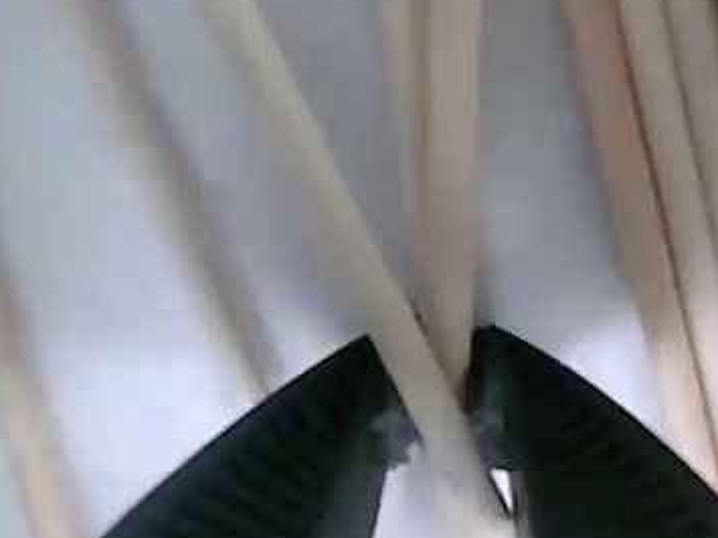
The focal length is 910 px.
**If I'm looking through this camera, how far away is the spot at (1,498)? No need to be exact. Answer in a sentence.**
Looking through the camera, the spot at (1,498) is about 144 mm away.

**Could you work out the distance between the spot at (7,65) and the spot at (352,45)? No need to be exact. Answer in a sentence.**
A string stretched from the spot at (7,65) to the spot at (352,45) would measure 44 mm.

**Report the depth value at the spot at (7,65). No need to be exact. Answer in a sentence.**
Along the camera's viewing axis, the spot at (7,65) is 124 mm out.

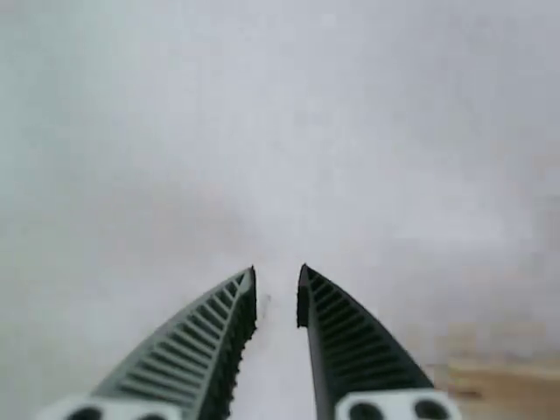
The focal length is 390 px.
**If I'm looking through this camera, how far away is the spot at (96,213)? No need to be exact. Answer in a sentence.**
Looking through the camera, the spot at (96,213) is about 182 mm away.

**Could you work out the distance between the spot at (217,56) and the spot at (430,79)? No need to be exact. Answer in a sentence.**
A string stretched from the spot at (217,56) to the spot at (430,79) would measure 94 mm.

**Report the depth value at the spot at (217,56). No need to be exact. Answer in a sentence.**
Along the camera's viewing axis, the spot at (217,56) is 178 mm out.

